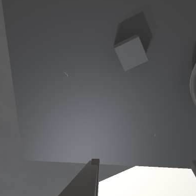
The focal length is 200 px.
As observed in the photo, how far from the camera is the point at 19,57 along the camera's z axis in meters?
0.354

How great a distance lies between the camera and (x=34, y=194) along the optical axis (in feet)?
1.520

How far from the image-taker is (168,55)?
0.336m

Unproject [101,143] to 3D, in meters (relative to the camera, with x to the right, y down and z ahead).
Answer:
(0.007, 0.092, 0.404)

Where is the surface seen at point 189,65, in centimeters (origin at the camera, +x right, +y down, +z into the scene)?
(15.8, -5.5, 34.0)

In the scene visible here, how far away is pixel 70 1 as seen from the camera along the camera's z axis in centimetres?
31.7

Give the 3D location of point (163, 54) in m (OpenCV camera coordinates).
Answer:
(0.111, -0.074, 0.336)

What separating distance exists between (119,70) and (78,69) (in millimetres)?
72

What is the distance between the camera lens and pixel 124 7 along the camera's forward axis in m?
0.315

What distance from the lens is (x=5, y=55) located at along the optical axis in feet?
1.161

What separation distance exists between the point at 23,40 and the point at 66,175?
291 millimetres

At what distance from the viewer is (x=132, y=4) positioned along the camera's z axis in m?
0.313

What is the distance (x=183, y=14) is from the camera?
1.027ft

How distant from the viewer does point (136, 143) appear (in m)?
0.399
